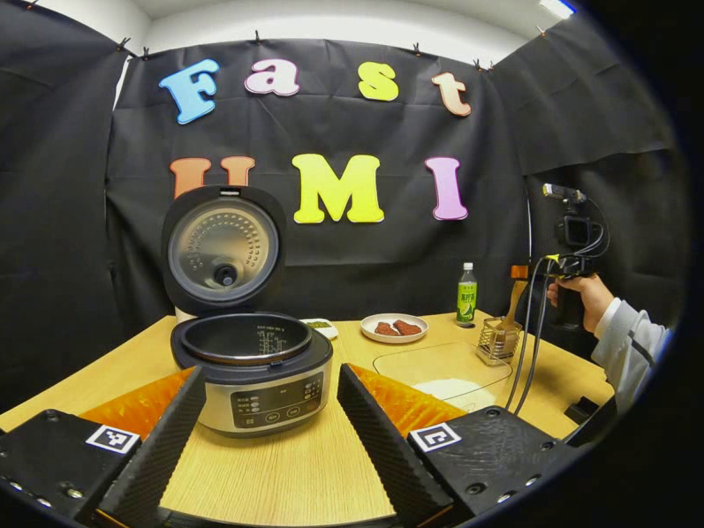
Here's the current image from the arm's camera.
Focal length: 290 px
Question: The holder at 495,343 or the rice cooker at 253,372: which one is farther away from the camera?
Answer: The holder

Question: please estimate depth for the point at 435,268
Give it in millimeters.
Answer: About 1144 millimeters

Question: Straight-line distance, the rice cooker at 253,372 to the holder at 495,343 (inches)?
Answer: About 21.0 inches

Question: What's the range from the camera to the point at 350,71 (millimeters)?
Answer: About 981 millimeters

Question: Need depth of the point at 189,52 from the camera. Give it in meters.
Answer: About 0.766 meters

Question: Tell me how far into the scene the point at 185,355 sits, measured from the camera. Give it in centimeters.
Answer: About 30.1 centimeters

